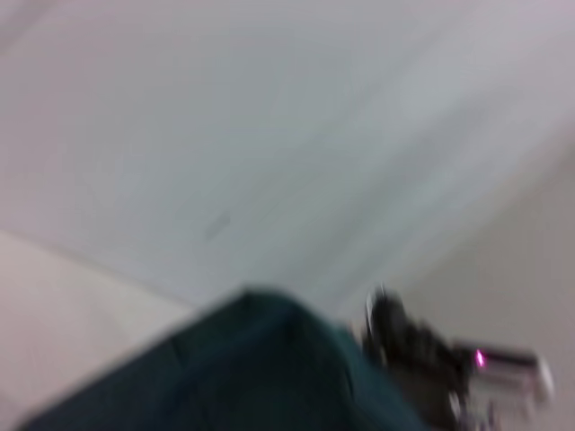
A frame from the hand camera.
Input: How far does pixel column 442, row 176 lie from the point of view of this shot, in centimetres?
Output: around 109.0 cm
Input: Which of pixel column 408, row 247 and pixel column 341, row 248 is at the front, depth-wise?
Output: pixel column 341, row 248
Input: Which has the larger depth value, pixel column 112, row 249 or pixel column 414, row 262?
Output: pixel column 414, row 262
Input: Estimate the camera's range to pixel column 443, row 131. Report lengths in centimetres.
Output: around 93.4 cm
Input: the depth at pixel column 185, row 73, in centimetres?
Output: around 49.1 cm
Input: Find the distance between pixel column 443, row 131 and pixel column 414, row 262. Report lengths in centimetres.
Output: around 56.6 cm
